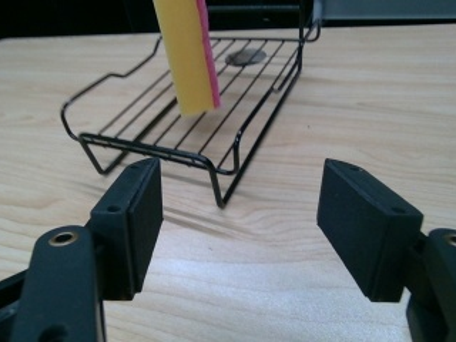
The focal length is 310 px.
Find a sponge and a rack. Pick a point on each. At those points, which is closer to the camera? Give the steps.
Sponge: pixel (181, 14), depth ≈ 18.4 cm
Rack: pixel (208, 141), depth ≈ 26.1 cm
Compare the depths: 18.4 < 26.1
Answer: sponge
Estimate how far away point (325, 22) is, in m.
1.48
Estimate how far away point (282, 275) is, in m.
0.17
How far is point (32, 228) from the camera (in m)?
0.22
